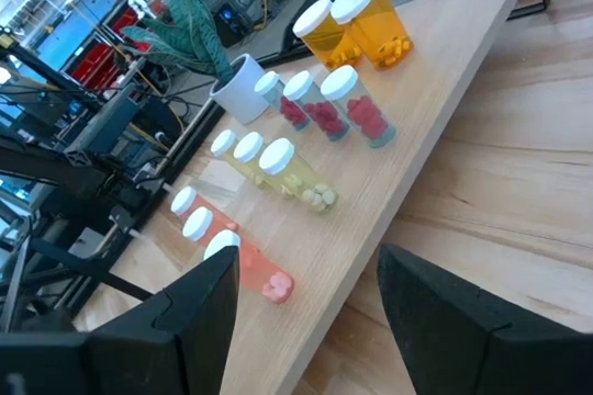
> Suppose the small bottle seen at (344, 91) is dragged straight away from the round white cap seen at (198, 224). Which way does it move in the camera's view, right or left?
right
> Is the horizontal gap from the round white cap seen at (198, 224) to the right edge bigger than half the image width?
yes
